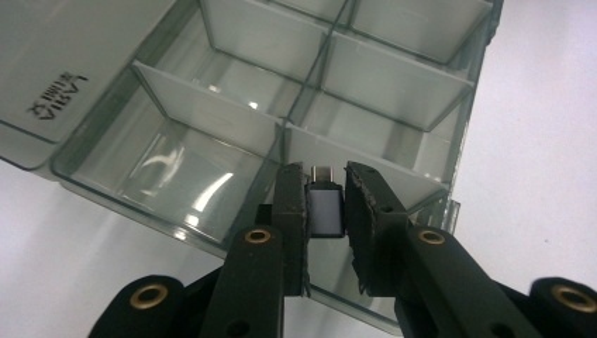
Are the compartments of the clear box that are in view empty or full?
The compartments that can be seen look empty.

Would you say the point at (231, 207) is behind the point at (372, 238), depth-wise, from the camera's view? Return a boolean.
True

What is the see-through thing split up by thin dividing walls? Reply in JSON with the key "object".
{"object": "compartment organizer box"}

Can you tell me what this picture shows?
A black two-fingered gripper holds a small grey connector with a metal plug over a clear plastic box divided into compartments, on a white surface.

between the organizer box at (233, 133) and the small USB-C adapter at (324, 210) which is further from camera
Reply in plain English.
Out of the organizer box at (233, 133) and the small USB-C adapter at (324, 210), the one further from the camera is the organizer box.

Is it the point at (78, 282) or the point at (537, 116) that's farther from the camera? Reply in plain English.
For the point at (78, 282) versus the point at (537, 116), the deeper object is the point at (537, 116).

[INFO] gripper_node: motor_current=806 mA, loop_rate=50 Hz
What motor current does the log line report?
806 mA

